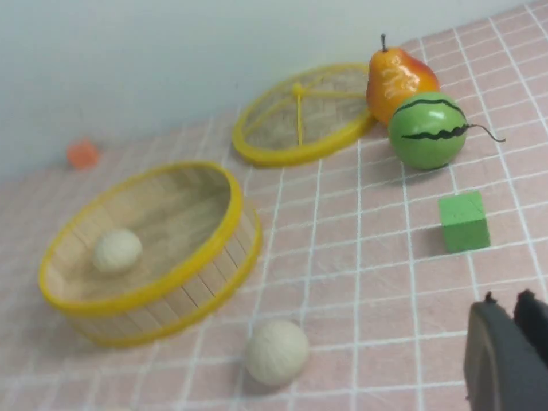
The range from the camera to the basket @ (178, 203) is 61.8cm.
In reality, the basket @ (178, 203) is 20.0cm wide.
